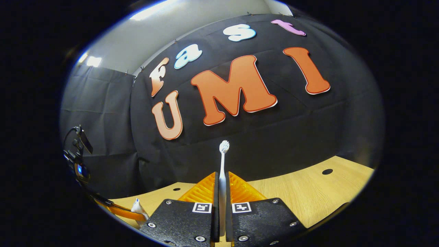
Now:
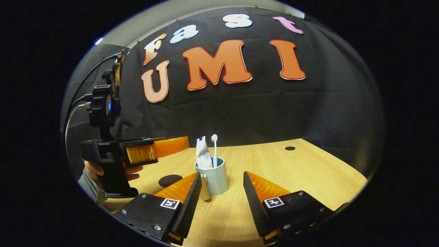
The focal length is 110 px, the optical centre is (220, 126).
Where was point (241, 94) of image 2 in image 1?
[269, 123]
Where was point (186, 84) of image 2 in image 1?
[201, 118]
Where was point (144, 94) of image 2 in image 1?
[158, 130]
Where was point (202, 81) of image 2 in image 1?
[220, 113]
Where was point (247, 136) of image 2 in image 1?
[280, 168]
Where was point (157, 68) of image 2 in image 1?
[166, 100]
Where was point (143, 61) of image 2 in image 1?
[151, 92]
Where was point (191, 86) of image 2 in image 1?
[208, 121]
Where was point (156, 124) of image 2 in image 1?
[176, 162]
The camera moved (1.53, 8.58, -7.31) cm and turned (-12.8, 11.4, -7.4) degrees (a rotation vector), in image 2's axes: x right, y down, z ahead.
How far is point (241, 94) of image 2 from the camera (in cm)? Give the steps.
In image 1: (269, 123)
Lens distortion: too large to triangulate
Depth by eye ≈ 51.4 cm
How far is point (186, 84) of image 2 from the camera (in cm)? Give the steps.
In image 1: (201, 118)
Lens distortion: too large to triangulate
Depth by eye ≈ 54.6 cm
